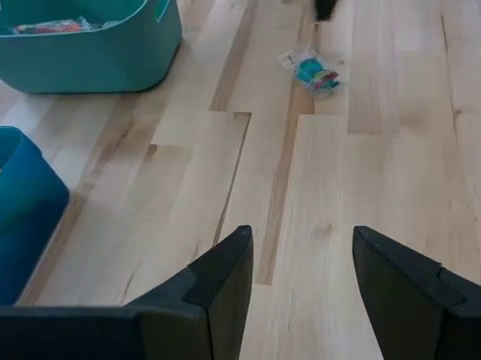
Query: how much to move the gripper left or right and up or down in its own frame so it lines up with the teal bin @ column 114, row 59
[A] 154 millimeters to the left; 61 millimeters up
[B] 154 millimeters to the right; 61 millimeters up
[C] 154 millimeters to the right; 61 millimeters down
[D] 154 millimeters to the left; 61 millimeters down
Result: A
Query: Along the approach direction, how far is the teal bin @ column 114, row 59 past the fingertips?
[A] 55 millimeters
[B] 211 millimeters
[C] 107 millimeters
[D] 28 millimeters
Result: B
